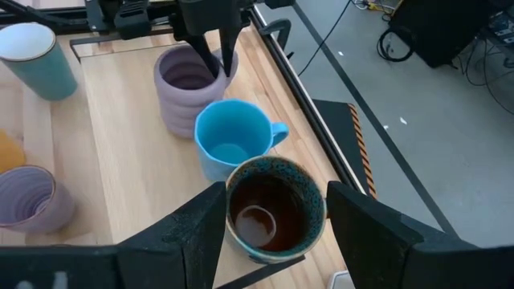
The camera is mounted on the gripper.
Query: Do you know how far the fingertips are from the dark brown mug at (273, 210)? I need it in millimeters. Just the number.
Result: 233
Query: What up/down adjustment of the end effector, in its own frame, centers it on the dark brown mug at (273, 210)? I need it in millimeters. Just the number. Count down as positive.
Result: 137
